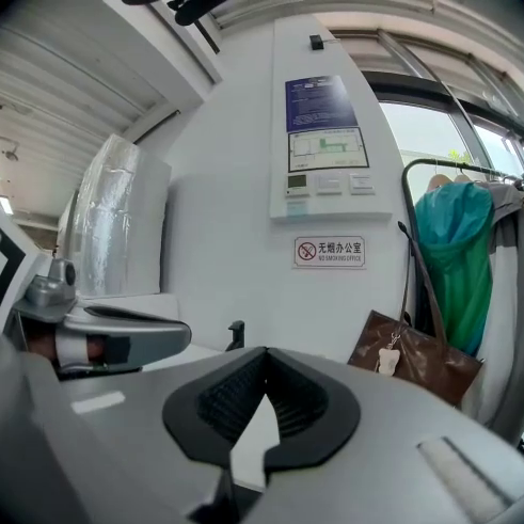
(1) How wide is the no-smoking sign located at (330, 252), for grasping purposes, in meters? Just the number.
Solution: 0.106
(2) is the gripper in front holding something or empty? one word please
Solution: empty
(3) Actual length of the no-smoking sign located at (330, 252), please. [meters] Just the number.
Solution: 0.237
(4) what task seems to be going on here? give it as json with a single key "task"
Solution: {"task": "unclear, the gripper is empty near a wall and a clothes rack with a bag on it"}
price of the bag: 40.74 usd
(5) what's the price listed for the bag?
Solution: 40.74 usd
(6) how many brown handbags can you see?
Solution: there is one brown handbag.
